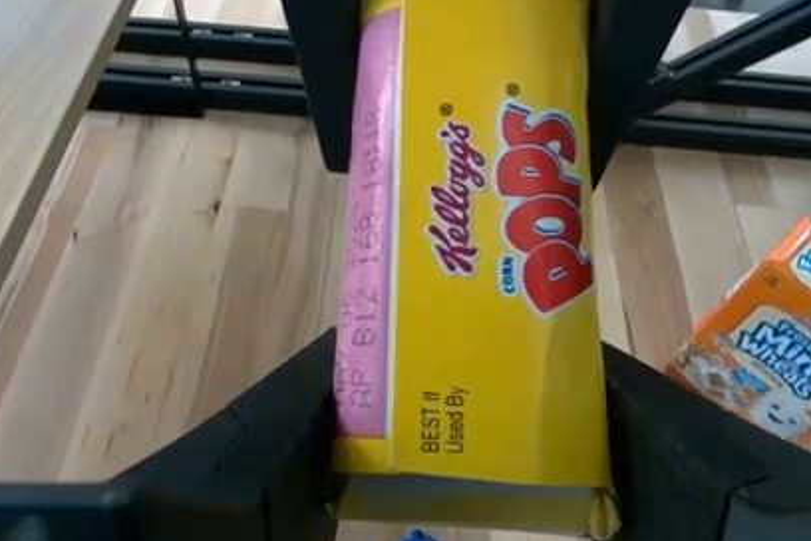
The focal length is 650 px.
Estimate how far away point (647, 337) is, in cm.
39.9
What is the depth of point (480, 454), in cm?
7.1
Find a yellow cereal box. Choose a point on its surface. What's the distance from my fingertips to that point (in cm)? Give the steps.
Where the fingertips would meet: pixel (463, 359), depth: about 11.0 cm
Yellow cereal box: pixel (468, 386), depth: about 7.3 cm
Ahead = object depth - fingertip depth = 7.3 - 11.0 = -3.7 cm
Right of the fingertips: about -0.3 cm
Down from the fingertips: about -0.3 cm
Total distance = sqrt(ahead^2 + right^2 + down^2) = sqrt((-3.7)^2 + (-0.3)^2 + (-0.3)^2) = 3.7 cm
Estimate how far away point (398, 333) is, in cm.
7.5
